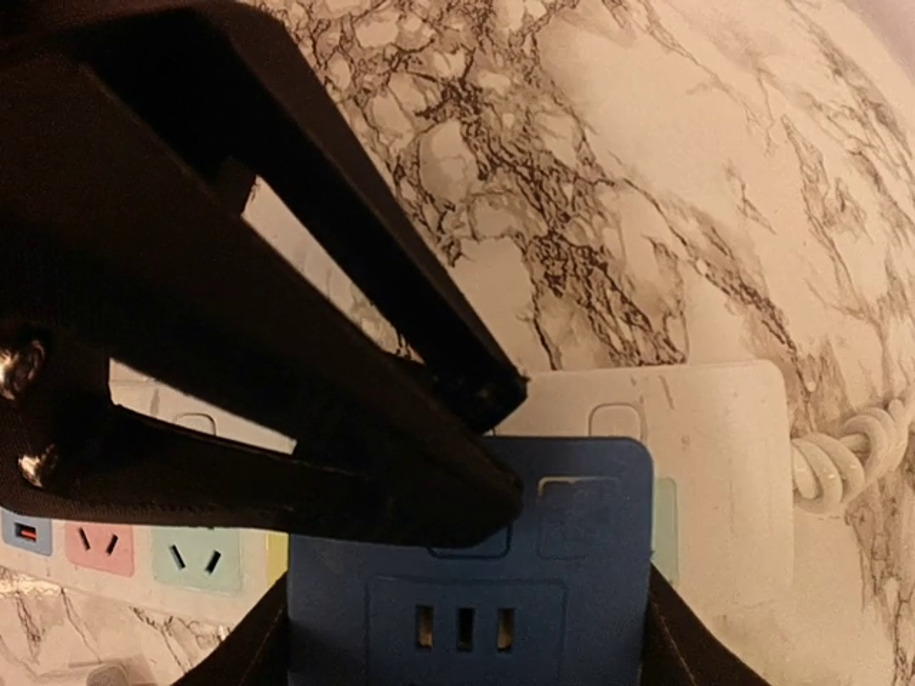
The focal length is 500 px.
Need to know: does aligning with the cube at pixel (x=572, y=572) require a leftward move of the jaws? Return a boolean.
false
up or down in the cam view to aim at the cube at pixel (x=572, y=572)
Nudge it up.
